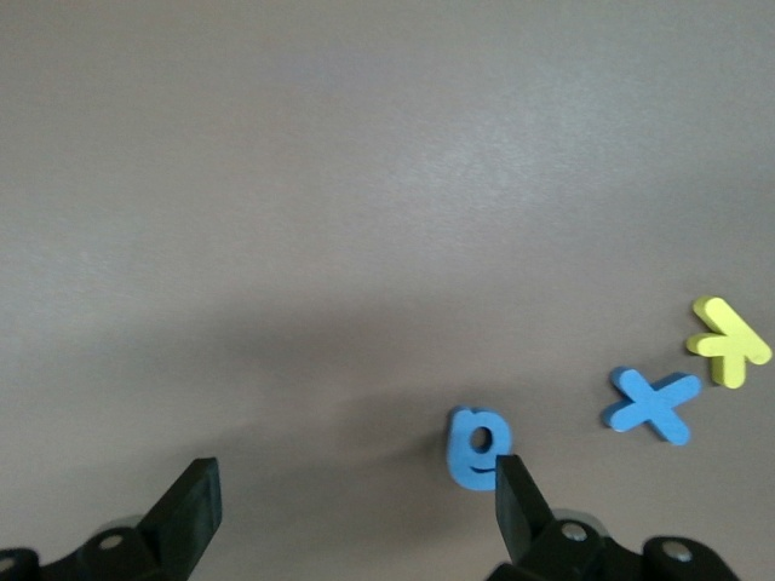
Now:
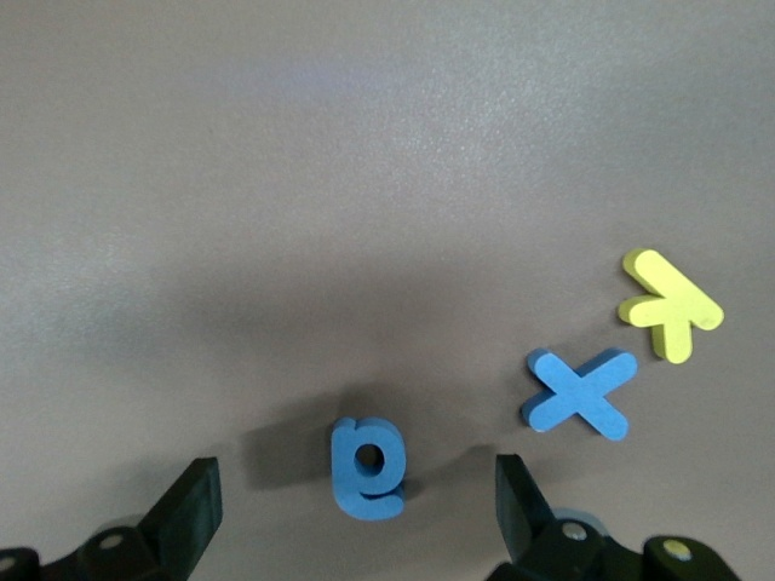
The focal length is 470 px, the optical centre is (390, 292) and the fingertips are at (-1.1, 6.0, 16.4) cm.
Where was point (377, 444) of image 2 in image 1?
[489, 428]
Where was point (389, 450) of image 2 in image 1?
[498, 434]
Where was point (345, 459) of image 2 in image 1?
[462, 437]
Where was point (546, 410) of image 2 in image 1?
[625, 415]
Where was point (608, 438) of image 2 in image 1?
[673, 443]
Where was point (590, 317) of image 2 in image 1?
[664, 346]
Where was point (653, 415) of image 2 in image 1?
[710, 428]
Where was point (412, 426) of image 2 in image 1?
[517, 417]
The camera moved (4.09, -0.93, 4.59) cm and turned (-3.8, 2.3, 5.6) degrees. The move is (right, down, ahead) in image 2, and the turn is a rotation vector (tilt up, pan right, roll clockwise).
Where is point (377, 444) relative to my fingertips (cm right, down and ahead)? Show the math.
In image 1: (489, 428)
Lens distortion: small
Corrected for the turn = (489, 428) rotated by (3.8, -2.3, -5.6) degrees = (479, 385)
Parallax in x = 479 - 377 = 102 px
Pixels from centre = 479 - 390 = 89 px
Depth = (focal length * move right - pixels from centre * move ahead) / parallax = (470 * 4.09 - 89 * 4.59) / 102 = (1922.3 - 408.51) / 102 = 1513.79 / 102 = 14.8 cm
Right of the camera = (x - centre x) * depth / focal length = (377 - 390) * 14.8 / 470 = -0.4 cm
Down from the camera = (y - centre y) * depth / focal length = (444 - 292) * 14.8 / 470 = 4.8 cm
Offset = (right, down, depth) - fingertips = (-0.4, 4.8, 14.8) - (-1.1, 6.0, 16.4) = (0.7, -1.2, -1.6) cm
Between the fingers? maybe
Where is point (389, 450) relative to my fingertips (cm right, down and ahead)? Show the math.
In image 1: (498, 434)
Lens distortion: small
Corrected for the turn = (498, 434) rotated by (3.8, -2.3, -5.6) degrees = (488, 390)
Parallax in x = 488 - 389 = 99 px
Pixels from centre = 488 - 390 = 98 px
Depth = (focal length * move right - pixels from centre * move ahead) / parallax = (470 * 4.09 - 98 * 4.59) / 99 = (1922.3 - 449.82) / 99 = 1472.48 / 99 = 14.9 cm
Right of the camera = (x - centre x) * depth / focal length = (389 - 390) * 14.9 / 470 = 0.0 cm
Down from the camera = (y - centre y) * depth / focal length = (450 - 292) * 14.9 / 470 = 5.0 cm
Offset = (right, down, depth) - fingertips = (0.0, 5.0, 14.9) - (-1.1, 6.0, 16.4) = (1.1, -1.0, -1.5) cm
Between the fingers? maybe
